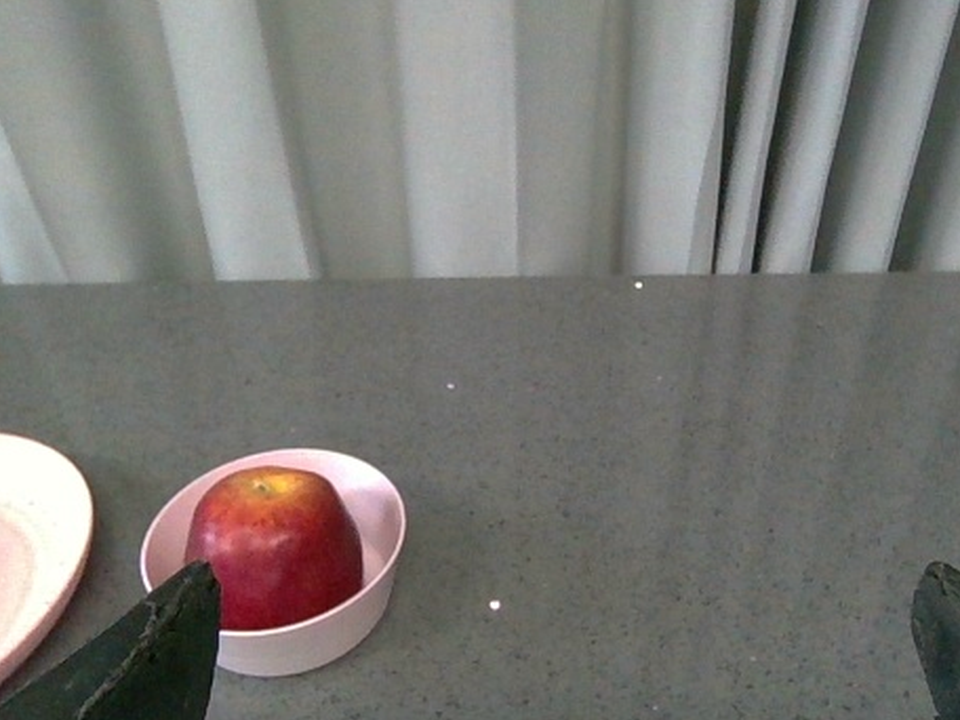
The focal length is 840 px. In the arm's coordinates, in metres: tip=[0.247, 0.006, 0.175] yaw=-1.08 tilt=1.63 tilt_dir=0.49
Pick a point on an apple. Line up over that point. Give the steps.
Apple: pixel (274, 529)
Going straight down, the gripper lands: below the image
Error right in the image ≈ -0.106 m
Error up in the image ≈ 0.207 m
Image right, in the arm's axes = (cos(yaw), sin(yaw)) = (cos(-1.08), sin(-1.08)) = (0.471, -0.882)
Image up, in the arm's axes = (-sin(yaw), cos(yaw)) = (0.882, 0.471)
Move = error right · image right + error up · image up = -0.106 · (0.471, -0.882) + 0.207 · (0.882, 0.471) = (0.133, 0.191) m
Goal = tip + move = (0.247, 0.006) + (0.133, 0.191) = (0.380, 0.197) m
Distance to move = √(0.133² + 0.191²) = 0.233 m
Lined up already (within 0.02 m)? 0.233 ≥ 0.02, so no
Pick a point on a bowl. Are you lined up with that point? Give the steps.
Bowl: pixel (293, 649)
Going straight down, the gripper lands: below the image
Error right in the image ≈ -0.100 m
Error up in the image ≈ 0.188 m
Image right, in the arm's axes = (cos(yaw), sin(yaw)) = (cos(-1.08), sin(-1.08)) = (0.471, -0.882)
Image up, in the arm's axes = (-sin(yaw), cos(yaw)) = (0.882, 0.471)
Move = error right · image right + error up · image up = -0.100 · (0.471, -0.882) + 0.188 · (0.882, 0.471) = (0.119, 0.177) m
Goal = tip + move = (0.247, 0.006) + (0.119, 0.177) = (0.366, 0.183) m
Distance to move = √(0.119² + 0.177²) = 0.213 m
Lined up (within 0.02 m)? 0.213 ≥ 0.02, so no
